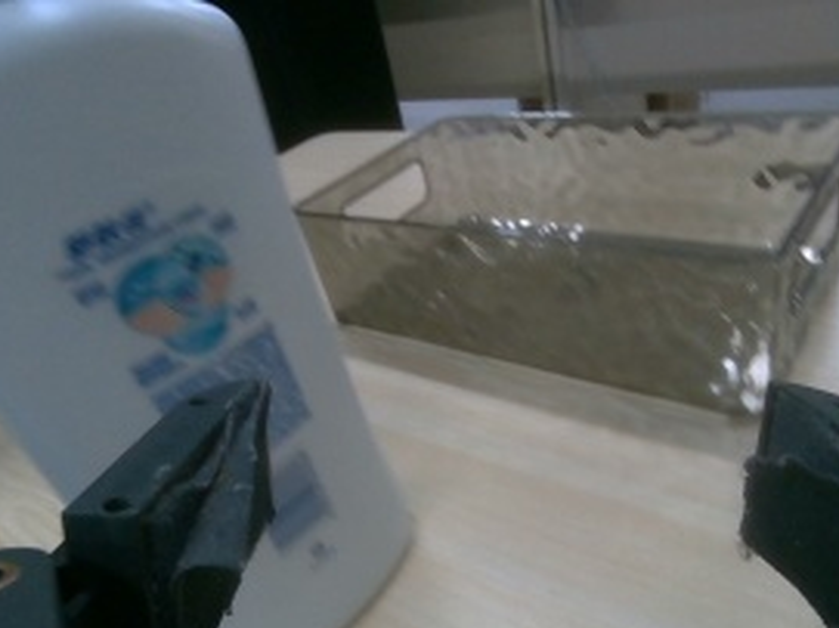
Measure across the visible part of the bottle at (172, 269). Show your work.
True size: about 9.0 cm
Endpoints: (0, 416), (281, 177)
Size in the image = sqrt((281 - 0)^2 + (416 - 177)^2) = 369 px
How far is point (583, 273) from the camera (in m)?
0.280
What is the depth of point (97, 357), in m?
0.157
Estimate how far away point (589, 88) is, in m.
1.805
